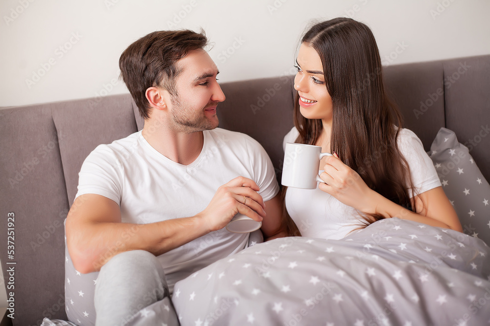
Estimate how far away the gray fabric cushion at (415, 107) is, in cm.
144.3
